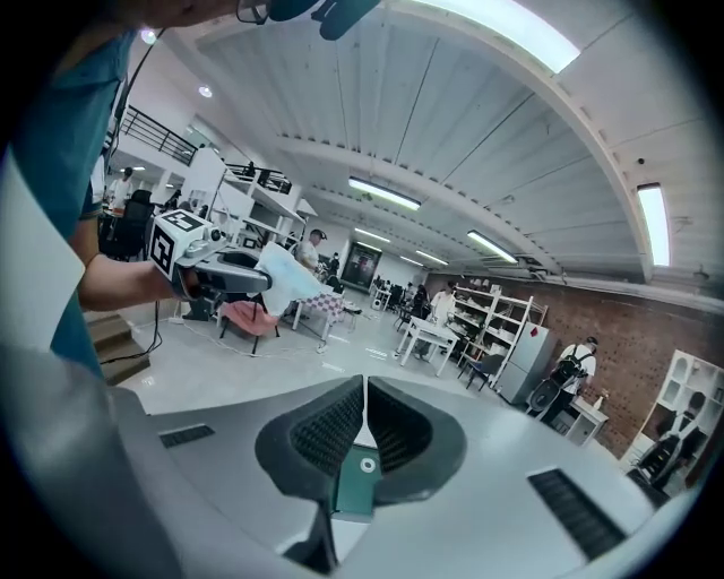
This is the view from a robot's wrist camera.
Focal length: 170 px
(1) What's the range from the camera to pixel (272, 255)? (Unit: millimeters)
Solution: roughly 177 millimeters
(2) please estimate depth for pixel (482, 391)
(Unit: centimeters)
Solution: roughly 187.1 centimeters
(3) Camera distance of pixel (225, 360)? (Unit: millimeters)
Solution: roughly 1015 millimeters
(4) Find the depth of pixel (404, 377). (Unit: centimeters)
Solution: roughly 176.7 centimeters
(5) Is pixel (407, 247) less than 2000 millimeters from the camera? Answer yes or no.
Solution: no
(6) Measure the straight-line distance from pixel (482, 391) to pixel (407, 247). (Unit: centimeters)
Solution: roughly 291.1 centimeters
